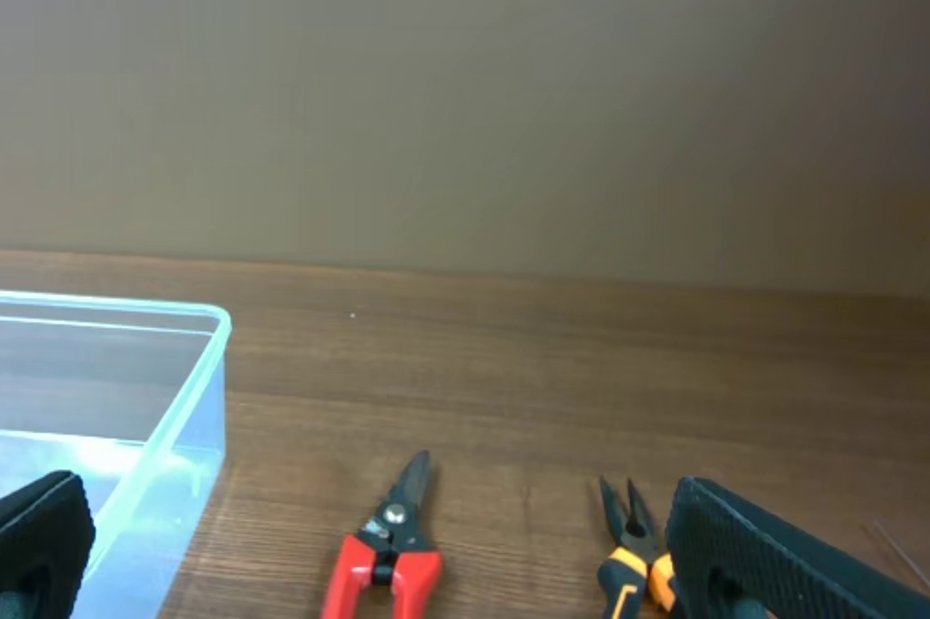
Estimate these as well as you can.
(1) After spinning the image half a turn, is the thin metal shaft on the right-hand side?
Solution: no
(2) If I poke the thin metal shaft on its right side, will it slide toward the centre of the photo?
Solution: yes
